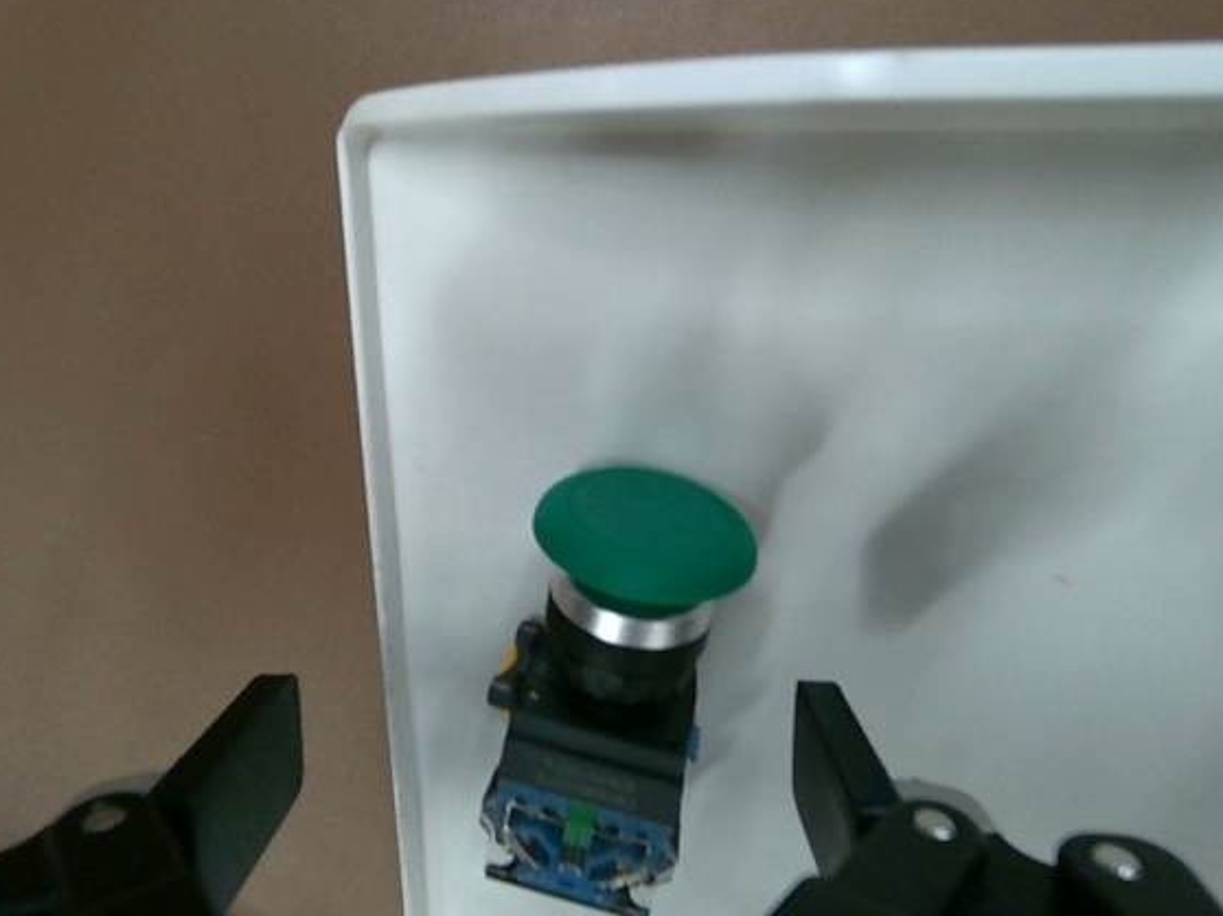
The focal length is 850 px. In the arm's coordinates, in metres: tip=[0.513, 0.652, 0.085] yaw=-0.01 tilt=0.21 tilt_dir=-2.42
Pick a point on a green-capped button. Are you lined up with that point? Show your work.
Green-capped button: pixel (645, 542)
Going straight down, the gripper lands at: (574, 642)
Error right in the picture ≈ 0.015 m
Error up in the picture ≈ 0.023 m
Picture right, in the arm's axes = (cos(yaw), sin(yaw)) = (cos(-0.01), sin(-0.01)) = (1.000, -0.010)
Picture up, in the arm's axes = (-sin(yaw), cos(yaw)) = (0.010, 1.000)
Move = error right × picture right + error up × picture up = 0.015 × (1.000, -0.010) + 0.023 × (0.010, 1.000) = (0.015, 0.023) m
New position = tip + move = (0.513, 0.652) + (0.015, 0.023) = (0.528, 0.675) m
Length of the move = √(0.015² + 0.023²) = 0.027 m
Lined up (within 0.02 m)? 0.027 ≥ 0.02, so no
